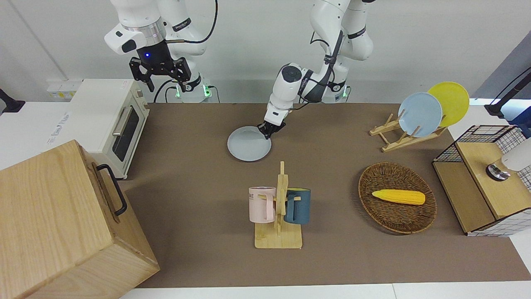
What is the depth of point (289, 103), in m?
0.917
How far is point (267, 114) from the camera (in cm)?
92.4
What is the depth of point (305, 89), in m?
0.916
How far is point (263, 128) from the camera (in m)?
1.042
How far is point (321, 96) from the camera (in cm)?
92.2
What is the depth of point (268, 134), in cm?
108.5
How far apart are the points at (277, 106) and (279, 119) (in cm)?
4.7
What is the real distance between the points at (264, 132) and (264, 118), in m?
0.146
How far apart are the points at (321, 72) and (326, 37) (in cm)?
11.3
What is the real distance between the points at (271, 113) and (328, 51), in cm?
29.1
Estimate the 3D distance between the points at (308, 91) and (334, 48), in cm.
16.6
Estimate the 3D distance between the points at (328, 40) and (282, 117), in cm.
30.1
